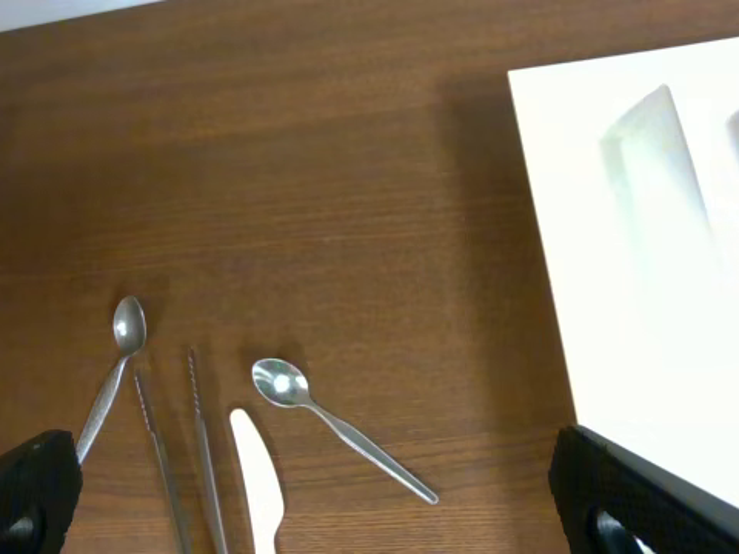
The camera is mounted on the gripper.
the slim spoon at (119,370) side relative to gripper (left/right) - Left
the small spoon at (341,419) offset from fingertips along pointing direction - 18 centimeters
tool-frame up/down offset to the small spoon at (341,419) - Down: 15 centimeters
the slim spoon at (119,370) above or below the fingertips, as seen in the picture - Above
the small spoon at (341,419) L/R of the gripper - Right
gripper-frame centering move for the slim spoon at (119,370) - Left: 14 centimeters, down: 14 centimeters
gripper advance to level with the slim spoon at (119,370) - 22 centimeters
